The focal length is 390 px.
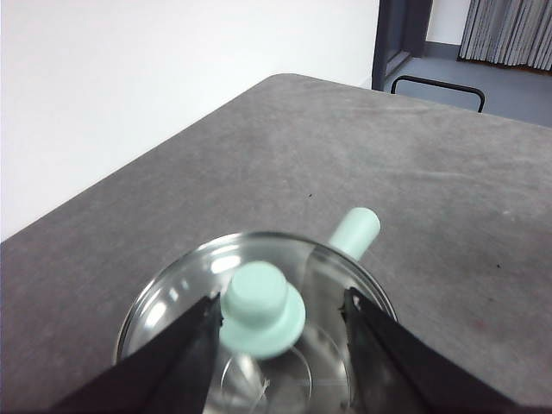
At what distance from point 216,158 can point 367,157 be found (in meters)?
0.241

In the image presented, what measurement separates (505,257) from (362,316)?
16.86 inches

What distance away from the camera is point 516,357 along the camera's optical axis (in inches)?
14.18

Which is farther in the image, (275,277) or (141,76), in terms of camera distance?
(141,76)

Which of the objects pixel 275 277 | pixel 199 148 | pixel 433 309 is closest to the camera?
pixel 275 277

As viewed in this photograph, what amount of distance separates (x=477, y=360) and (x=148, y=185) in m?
0.463

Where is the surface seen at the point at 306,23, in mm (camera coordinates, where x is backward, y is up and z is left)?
(-938, 438, -58)

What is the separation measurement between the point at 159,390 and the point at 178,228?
1.442ft

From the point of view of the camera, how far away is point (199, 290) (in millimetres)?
271

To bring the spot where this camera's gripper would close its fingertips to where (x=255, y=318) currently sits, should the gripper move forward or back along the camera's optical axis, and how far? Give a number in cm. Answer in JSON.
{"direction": "forward", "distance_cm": 7.2}

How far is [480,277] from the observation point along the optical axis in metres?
0.433

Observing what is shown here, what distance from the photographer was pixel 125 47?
0.552 metres

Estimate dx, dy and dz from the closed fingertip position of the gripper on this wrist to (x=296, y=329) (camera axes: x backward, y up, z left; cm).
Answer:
(-7.8, -3.3, -0.6)

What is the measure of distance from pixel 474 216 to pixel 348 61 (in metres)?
0.853

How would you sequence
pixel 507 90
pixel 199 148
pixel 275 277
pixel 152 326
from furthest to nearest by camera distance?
pixel 507 90 > pixel 199 148 > pixel 152 326 > pixel 275 277

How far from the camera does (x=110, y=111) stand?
56.5cm

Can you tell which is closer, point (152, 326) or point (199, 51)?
point (152, 326)

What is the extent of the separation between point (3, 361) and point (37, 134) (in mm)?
269

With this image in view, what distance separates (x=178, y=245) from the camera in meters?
0.480

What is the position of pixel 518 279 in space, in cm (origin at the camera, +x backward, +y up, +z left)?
(-42.9, -7.8, -25.7)

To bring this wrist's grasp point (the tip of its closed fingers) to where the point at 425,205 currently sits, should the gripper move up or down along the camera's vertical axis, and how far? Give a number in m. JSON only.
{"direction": "up", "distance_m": 0.032}

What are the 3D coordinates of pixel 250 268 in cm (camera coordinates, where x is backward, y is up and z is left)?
(-20.6, -3.2, 1.7)

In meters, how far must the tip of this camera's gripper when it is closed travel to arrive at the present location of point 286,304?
0.085

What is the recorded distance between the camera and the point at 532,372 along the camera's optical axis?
349 millimetres

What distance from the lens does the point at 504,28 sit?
2733 millimetres

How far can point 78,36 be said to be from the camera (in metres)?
0.492

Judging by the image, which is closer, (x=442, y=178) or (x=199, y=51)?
(x=442, y=178)
